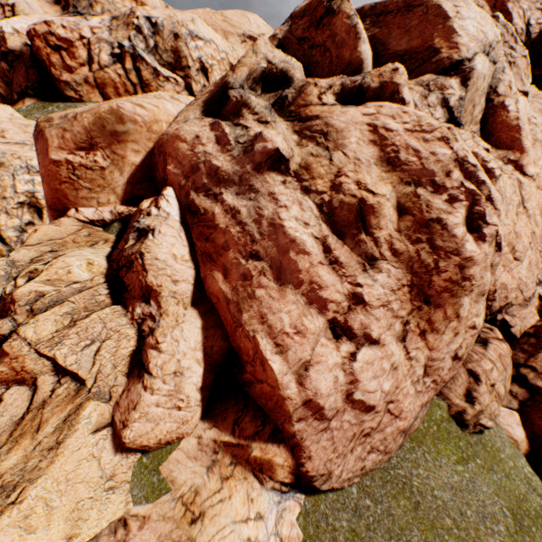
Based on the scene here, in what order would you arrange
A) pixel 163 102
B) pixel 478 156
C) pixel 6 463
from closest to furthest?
pixel 6 463, pixel 478 156, pixel 163 102

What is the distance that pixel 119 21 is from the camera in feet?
154

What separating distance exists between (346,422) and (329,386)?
891 mm

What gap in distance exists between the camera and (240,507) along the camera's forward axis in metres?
4.76

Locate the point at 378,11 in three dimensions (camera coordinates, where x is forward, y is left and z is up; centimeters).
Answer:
(868, -346, 831)

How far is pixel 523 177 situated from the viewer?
8914mm

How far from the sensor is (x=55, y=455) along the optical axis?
15.4ft

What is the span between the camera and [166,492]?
5.07 m

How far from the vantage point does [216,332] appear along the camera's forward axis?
18.9 ft

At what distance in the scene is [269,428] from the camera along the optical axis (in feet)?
17.0

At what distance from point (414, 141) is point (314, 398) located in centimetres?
538

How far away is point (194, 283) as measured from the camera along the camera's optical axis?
20.1 feet

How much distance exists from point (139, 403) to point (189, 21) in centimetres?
6791

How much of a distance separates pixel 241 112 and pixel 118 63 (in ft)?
187

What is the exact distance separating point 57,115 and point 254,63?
5.44 meters

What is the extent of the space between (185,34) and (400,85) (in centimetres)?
5991

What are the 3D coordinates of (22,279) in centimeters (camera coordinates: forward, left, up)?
(564, 517, -18)

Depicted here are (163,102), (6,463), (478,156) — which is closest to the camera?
(6,463)

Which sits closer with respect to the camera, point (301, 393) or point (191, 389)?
point (301, 393)

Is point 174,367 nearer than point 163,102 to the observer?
Yes

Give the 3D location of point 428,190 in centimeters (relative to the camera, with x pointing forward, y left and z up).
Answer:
(519, -301, 153)

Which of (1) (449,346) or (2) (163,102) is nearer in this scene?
(1) (449,346)

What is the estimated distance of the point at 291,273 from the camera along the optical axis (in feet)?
16.7
